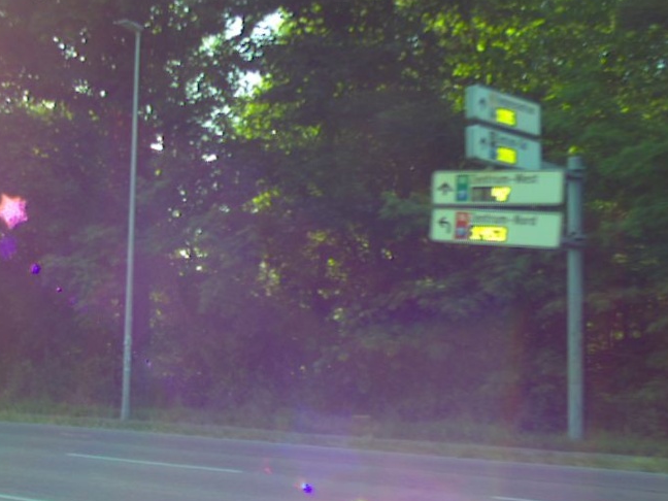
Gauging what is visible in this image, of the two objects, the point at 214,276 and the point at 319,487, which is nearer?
the point at 319,487

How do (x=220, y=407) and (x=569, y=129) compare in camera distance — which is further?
(x=220, y=407)

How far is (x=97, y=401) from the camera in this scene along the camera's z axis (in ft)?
80.4

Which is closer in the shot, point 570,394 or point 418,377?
point 570,394

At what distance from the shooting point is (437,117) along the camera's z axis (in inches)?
802

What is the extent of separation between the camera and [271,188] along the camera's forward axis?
885 inches

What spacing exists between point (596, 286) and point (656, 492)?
8.18 meters

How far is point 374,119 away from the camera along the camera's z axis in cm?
1985

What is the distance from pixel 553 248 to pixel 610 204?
486cm

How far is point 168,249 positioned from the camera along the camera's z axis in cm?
2285

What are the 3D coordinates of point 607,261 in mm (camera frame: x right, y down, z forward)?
(4638, 222, 19645)

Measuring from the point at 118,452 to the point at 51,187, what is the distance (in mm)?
10715

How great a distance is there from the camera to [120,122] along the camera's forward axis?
27.3m

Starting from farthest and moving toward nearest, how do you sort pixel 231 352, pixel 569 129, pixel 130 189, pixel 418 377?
pixel 130 189, pixel 231 352, pixel 418 377, pixel 569 129

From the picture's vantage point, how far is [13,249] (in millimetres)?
30360

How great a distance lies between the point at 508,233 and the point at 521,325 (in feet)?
15.5

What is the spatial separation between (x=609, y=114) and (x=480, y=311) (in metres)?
3.88

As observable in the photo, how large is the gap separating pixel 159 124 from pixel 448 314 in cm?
864

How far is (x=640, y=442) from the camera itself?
18275 mm

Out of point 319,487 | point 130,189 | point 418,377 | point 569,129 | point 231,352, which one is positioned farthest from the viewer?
point 130,189

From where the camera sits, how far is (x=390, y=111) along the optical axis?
21.6m

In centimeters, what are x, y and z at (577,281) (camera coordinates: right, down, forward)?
(393, 55, 1856)

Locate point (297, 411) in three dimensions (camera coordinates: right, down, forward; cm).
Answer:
(-81, 335, 2220)
